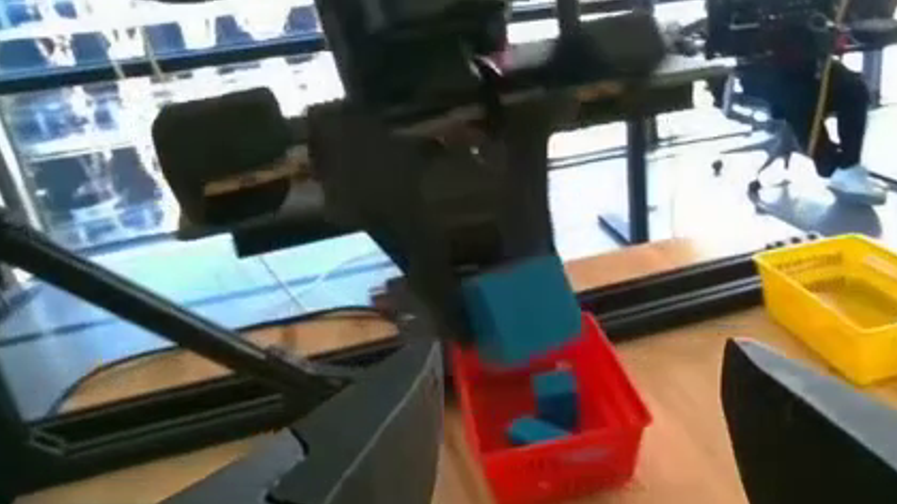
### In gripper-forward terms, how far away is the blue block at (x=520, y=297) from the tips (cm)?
13.8 cm

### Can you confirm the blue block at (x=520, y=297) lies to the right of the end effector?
no

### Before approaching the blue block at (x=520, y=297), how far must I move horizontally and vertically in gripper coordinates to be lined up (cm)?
1.3 cm left, 5.2 cm down

